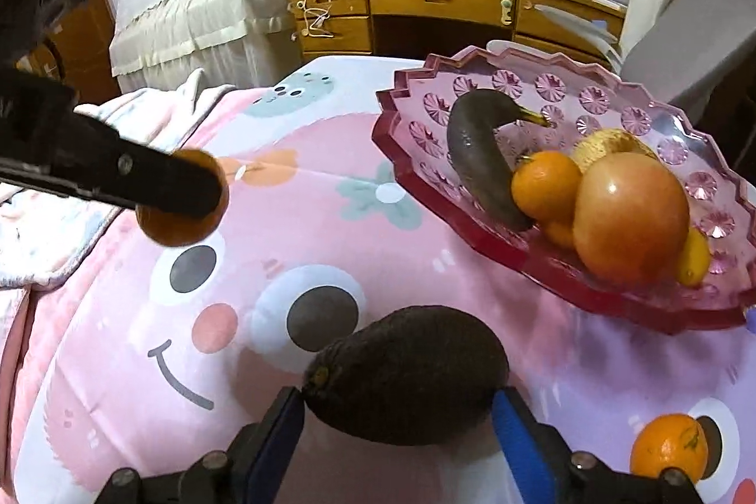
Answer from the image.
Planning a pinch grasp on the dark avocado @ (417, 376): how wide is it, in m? 0.071m
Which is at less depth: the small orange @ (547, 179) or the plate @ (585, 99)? the small orange
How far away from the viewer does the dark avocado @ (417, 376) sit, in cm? 11.0cm
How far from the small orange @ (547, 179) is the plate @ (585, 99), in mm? 178mm
